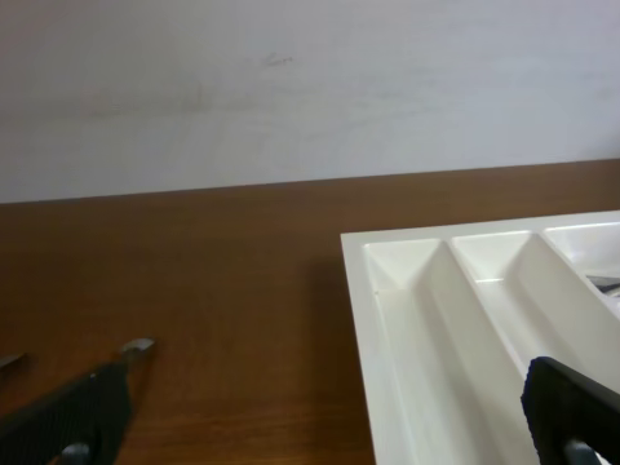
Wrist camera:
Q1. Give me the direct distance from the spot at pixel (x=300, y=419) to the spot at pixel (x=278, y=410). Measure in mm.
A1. roughly 17 millimetres

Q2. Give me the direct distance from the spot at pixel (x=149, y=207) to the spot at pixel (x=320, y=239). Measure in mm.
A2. roughly 256 millimetres

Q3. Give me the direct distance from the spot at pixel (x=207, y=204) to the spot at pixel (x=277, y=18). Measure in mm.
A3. roughly 251 millimetres

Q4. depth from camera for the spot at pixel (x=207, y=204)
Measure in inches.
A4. roughly 22.4 inches

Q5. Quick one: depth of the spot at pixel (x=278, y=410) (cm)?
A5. roughly 28.3 centimetres

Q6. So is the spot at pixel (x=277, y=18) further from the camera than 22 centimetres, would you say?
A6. yes

